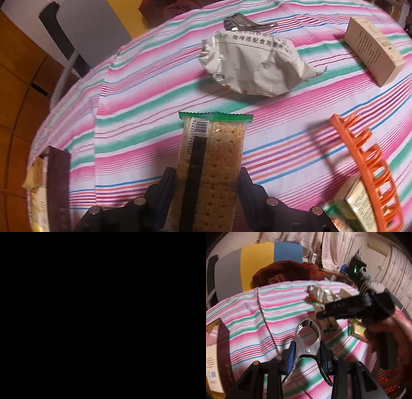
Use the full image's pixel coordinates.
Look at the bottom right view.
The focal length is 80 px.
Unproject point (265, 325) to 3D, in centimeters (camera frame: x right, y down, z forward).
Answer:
(-10.7, 1.0, 18.2)

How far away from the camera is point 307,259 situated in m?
0.969

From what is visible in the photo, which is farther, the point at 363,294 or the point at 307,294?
the point at 307,294

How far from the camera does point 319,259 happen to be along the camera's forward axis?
3.196 feet

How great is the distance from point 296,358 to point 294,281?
437mm

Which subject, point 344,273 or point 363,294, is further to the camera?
point 344,273

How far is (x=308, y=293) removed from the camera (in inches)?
13.93

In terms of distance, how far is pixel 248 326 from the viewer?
178mm

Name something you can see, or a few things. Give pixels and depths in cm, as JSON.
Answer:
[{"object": "striped cloth", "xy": [257, 322], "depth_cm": 19.3}, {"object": "metal clip", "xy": [307, 341], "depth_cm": 18.4}]

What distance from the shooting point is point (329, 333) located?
0.704 ft

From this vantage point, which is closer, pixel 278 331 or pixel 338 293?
pixel 278 331

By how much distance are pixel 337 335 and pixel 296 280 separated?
547mm

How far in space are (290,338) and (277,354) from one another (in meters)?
0.049

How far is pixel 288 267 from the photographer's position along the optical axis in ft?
1.713

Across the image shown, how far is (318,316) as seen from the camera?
20.3cm

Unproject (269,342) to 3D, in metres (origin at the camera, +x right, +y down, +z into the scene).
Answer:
(-0.085, 0.046, 0.159)

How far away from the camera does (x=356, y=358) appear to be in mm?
169

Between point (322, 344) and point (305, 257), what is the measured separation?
133.4 cm
